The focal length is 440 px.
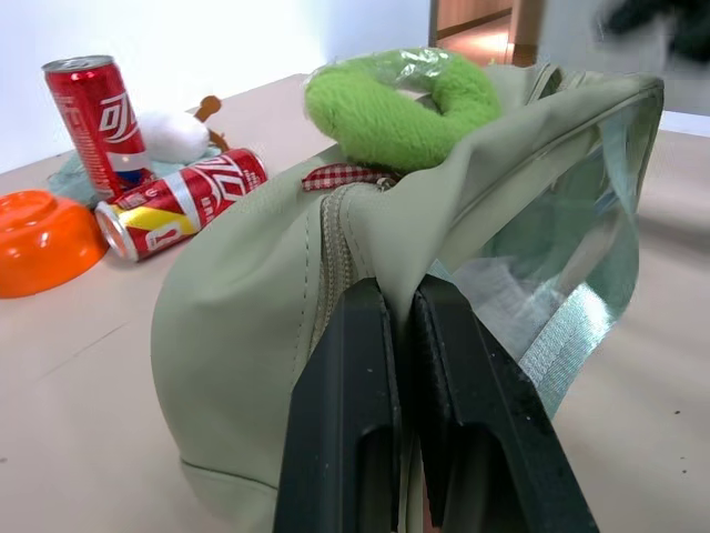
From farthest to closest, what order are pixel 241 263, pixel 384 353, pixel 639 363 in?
pixel 639 363 > pixel 241 263 > pixel 384 353

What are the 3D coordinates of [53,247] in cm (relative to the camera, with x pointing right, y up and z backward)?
(-22.9, 1.4, -32.6)

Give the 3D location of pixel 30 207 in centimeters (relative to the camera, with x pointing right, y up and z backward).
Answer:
(-25.2, 4.6, -33.2)

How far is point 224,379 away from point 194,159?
383mm

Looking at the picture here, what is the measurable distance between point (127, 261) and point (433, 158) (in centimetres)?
30.2

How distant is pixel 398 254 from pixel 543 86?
0.137 meters

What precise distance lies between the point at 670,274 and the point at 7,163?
2.244ft

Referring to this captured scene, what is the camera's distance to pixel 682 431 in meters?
0.211

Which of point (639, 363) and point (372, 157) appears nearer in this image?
point (372, 157)

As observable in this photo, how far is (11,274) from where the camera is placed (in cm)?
31.3

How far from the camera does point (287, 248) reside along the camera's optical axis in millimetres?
112

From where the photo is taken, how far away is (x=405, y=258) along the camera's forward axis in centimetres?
8.9

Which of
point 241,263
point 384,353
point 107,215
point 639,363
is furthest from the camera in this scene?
point 107,215

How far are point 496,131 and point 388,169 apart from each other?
3.3 centimetres

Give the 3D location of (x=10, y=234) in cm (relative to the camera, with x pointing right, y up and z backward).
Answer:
(-25.4, 2.3, -31.6)

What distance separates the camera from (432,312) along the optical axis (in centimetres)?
7.2

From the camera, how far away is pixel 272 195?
13.4cm

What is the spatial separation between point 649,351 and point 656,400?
0.117 feet

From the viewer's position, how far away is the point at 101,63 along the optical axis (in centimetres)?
34.0

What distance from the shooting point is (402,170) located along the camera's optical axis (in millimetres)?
137

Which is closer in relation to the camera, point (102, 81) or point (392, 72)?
point (392, 72)

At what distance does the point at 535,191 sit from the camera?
5.57 inches

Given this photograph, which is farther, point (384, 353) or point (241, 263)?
point (241, 263)
